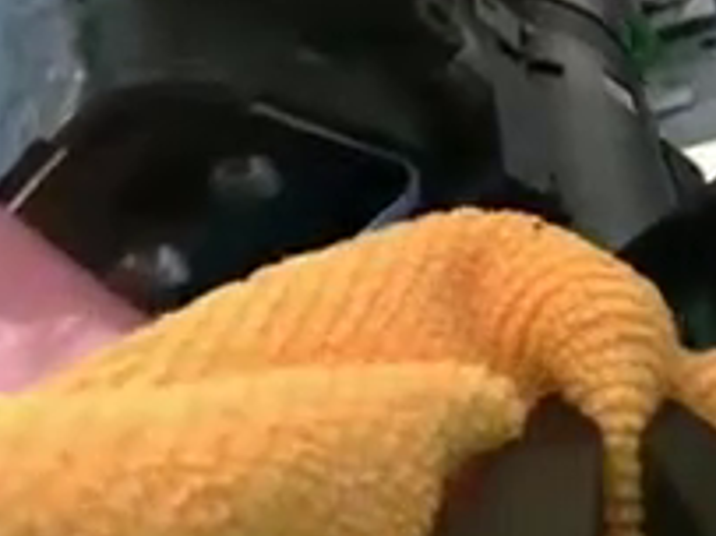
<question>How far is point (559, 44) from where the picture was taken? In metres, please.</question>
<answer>0.160 m</answer>
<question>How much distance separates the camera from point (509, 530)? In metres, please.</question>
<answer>0.074 m</answer>
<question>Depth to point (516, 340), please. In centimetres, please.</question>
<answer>9.6 cm</answer>
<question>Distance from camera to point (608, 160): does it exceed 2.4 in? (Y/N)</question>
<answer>Y</answer>
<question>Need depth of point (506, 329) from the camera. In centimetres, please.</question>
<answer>9.7 cm</answer>
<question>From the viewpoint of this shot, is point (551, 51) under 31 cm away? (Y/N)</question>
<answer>Y</answer>
